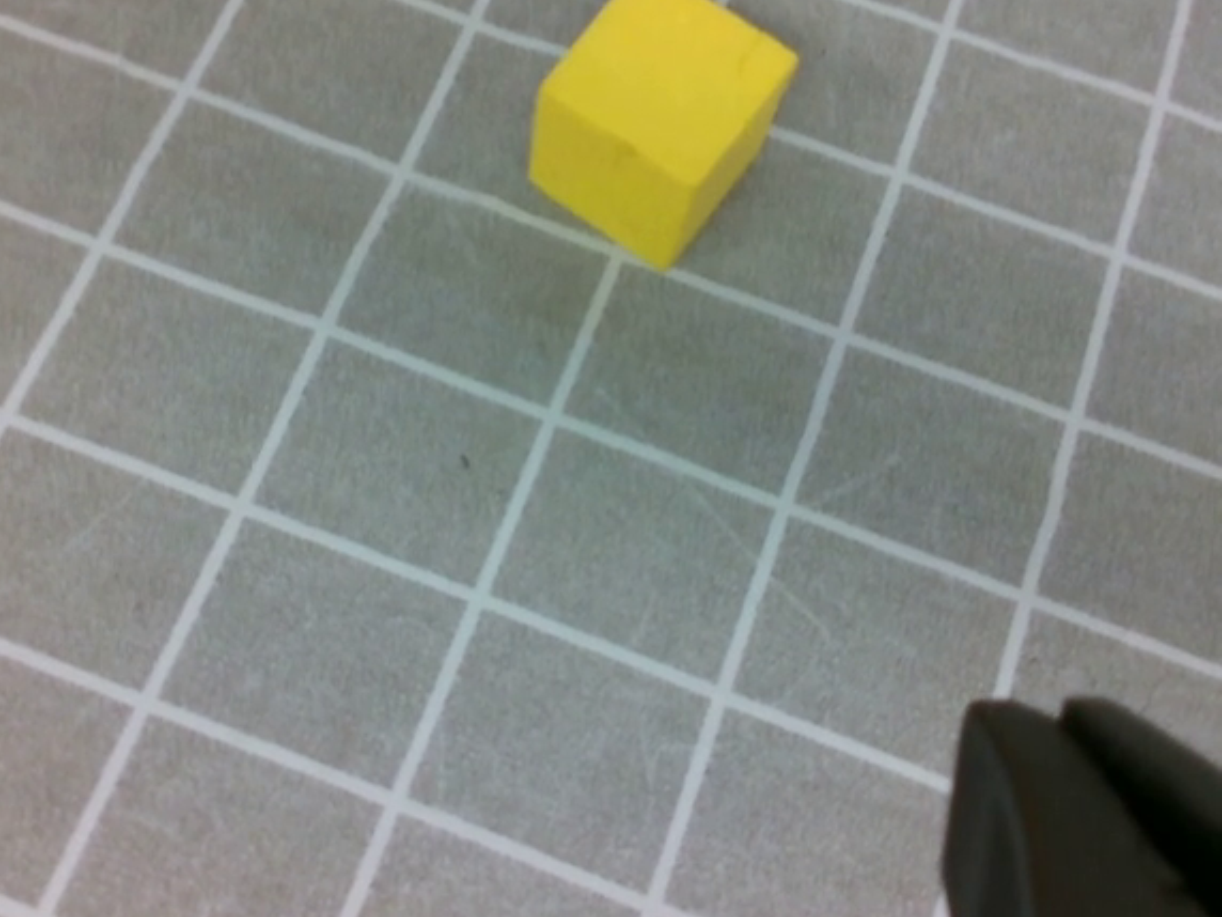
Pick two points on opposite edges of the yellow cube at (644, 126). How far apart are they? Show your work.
Physical span ≈ 4.9 cm
Edges: (582, 221), (724, 8)
Span in pixels = √((724 - 582)² + (221 - 8)²) = 256 px
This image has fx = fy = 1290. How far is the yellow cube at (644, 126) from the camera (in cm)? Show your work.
Depth = focal length × physical span / span in pixels = 1290 × 4.9 / 256 = 24.7 cm
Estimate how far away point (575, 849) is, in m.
0.231
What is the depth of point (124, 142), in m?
0.269
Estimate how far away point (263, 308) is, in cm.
25.9
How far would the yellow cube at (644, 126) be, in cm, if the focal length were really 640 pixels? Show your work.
Depth = focal length × physical span / span in pixels = 640 × 4.9 / 256 = 12.2 cm
